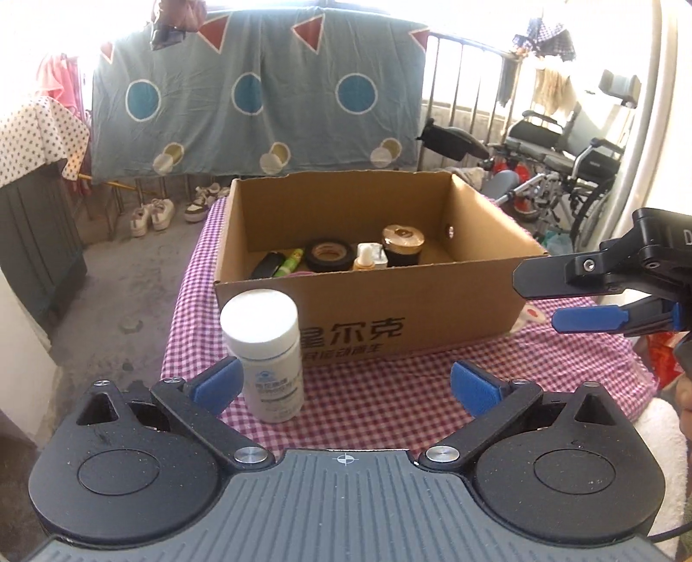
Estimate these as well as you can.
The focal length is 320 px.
Operator: What's the 3D distance the white pill bottle near 266,352 to the cardboard box near 411,311 (inches)?
Robot: 5.2 in.
Operator: How far does the cardboard box near 411,311 lie from the point of view of this shot (inches)?
Robot: 10.5 in.
Operator: Which is the closer of the two, the white pill bottle near 266,352 or the surface at 379,138?
Robot: The white pill bottle near 266,352.
Operator: Find the depth of the surface at 146,263. (Unit: inches)
Robot: 46.5 in.
Operator: Please tell me whether the surface at 194,391 or the tape roll near 328,255 is farther from the camera.
Robot: The tape roll near 328,255.
Operator: Tell me the distance from the viewpoint to the surface at 328,39. (Unit: inches)
Robot: 45.8 in.
Operator: the depth at the surface at 200,110 (inches)?
Robot: 49.6 in.
